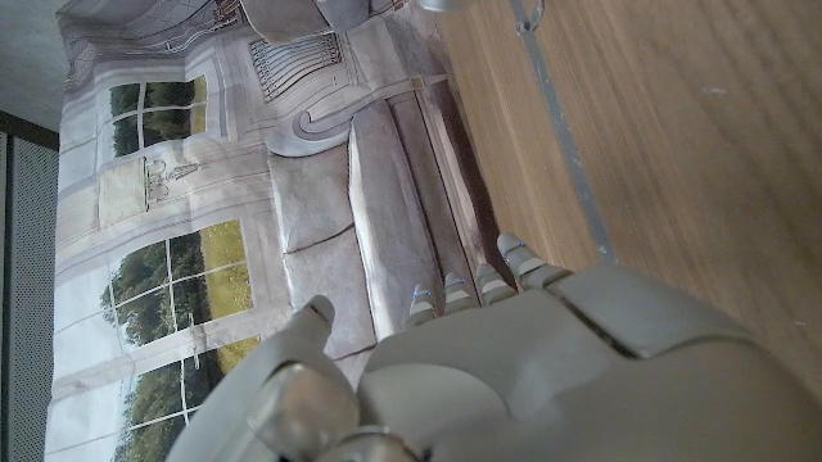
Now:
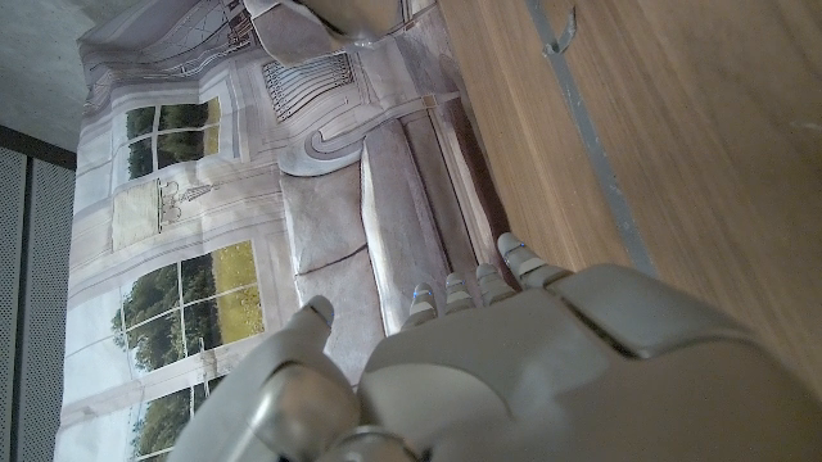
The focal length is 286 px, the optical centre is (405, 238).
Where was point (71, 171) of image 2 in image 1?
[52, 150]
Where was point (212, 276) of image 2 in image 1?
[201, 254]
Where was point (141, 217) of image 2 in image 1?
[128, 195]
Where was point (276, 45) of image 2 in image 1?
[264, 23]
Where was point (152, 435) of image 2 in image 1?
[143, 406]
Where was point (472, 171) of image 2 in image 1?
[457, 153]
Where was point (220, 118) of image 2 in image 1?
[207, 97]
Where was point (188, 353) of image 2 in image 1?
[178, 328]
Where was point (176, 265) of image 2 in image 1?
[164, 242]
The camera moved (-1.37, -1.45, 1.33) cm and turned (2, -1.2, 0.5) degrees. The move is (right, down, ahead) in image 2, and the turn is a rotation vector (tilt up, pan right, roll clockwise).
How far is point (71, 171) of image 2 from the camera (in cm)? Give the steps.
Match in image 1: (52, 150)
Lens distortion: small
Without the rotation = (52, 150) rotated by (-2, 1.2, -0.5) degrees = (69, 166)
Shift in y = 166 − 171 = -5 px, too small to triangulate
Depth ≈ 121.6 cm
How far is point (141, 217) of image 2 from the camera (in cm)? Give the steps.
Match in image 1: (128, 195)
Lens distortion: small
Without the rotation = (128, 195) rotated by (-2, 1.2, -0.5) degrees = (140, 208)
Shift in y = 208 − 217 = -9 px, too small to triangulate
Depth ≈ 53.8 cm
